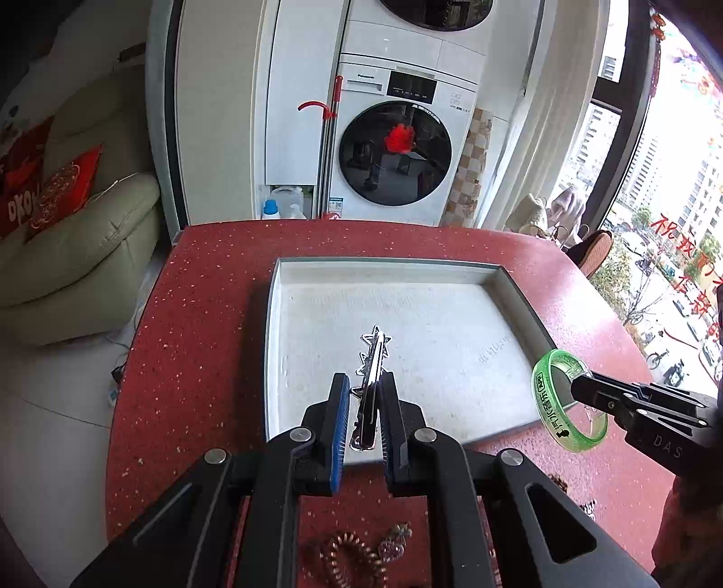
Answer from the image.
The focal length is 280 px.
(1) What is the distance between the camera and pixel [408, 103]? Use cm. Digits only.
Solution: 88.9
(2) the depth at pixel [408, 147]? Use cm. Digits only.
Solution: 103.9
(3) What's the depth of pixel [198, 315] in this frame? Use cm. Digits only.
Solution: 26.6
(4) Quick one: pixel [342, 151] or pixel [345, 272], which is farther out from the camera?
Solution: pixel [342, 151]
